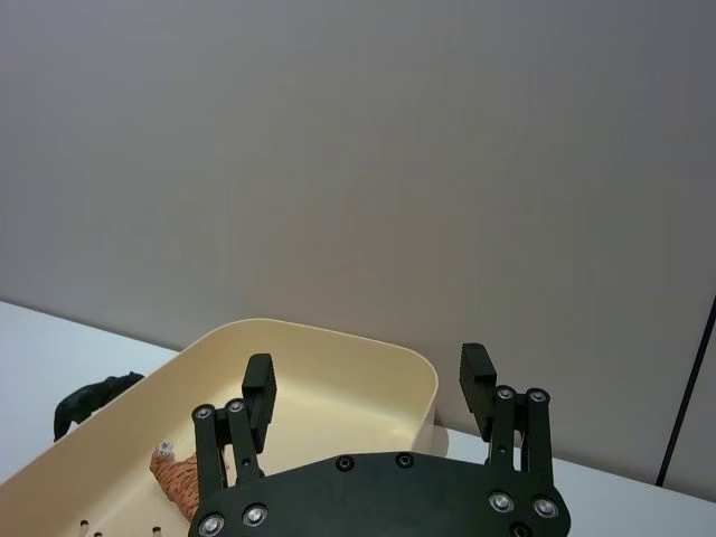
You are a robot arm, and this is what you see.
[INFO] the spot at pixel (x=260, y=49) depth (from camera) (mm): 342
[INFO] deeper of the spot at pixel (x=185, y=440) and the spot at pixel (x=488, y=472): spot at pixel (x=185, y=440)
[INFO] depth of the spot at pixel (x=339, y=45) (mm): 314
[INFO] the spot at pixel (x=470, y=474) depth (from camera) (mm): 110
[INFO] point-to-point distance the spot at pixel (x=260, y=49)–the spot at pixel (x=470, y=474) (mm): 338
